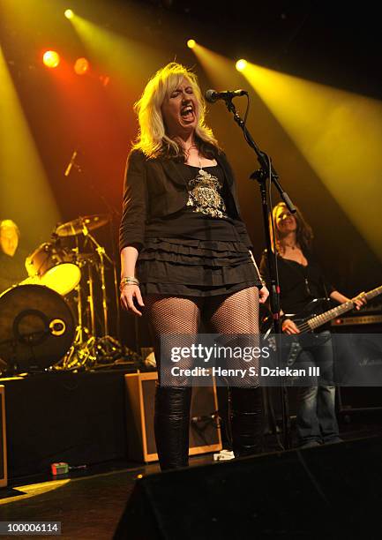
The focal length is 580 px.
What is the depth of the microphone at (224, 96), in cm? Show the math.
Edges: (204, 96), (248, 96)
Real size parallel to the image plane: about 18.3 cm
Apparent size = 248 - 204 = 44 px
Depth = focal length * real size / apparent size = 580 * 18.3 / 44 = 241.2 cm
